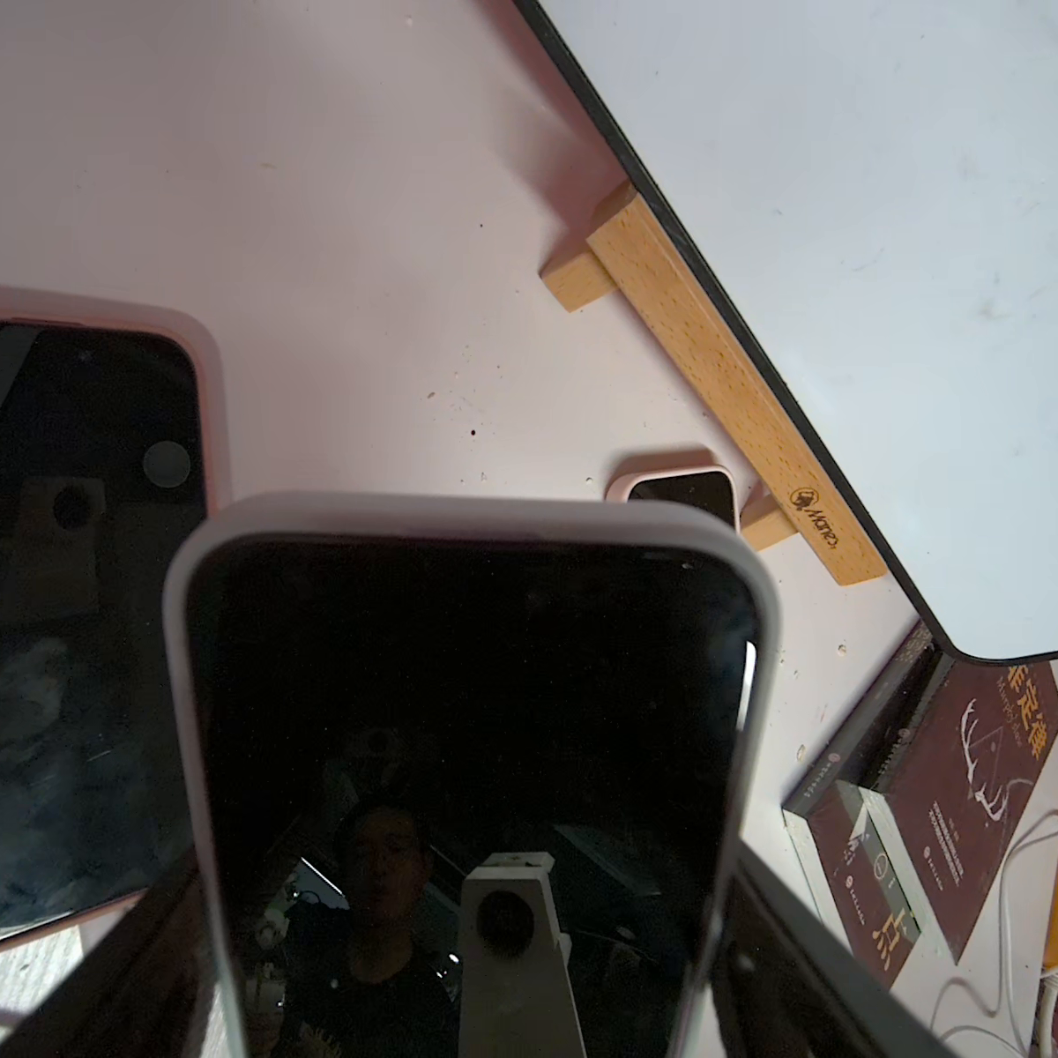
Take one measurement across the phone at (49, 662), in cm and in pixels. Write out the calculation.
Real size: about 14.9 cm
Endpoints: (25, 319), (68, 923)
Apparent size = sqrt((68 - 25)^2 + (923 - 319)^2) = 606 px
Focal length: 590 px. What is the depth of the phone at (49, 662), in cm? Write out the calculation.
Depth = focal length * real size / apparent size = 590 * 14.9 / 606 = 14.5 cm
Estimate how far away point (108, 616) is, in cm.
16.2
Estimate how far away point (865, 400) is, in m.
0.233
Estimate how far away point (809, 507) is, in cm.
24.8
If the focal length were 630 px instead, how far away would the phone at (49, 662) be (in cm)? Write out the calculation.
Depth = focal length * real size / apparent size = 630 * 14.9 / 606 = 15.5 cm
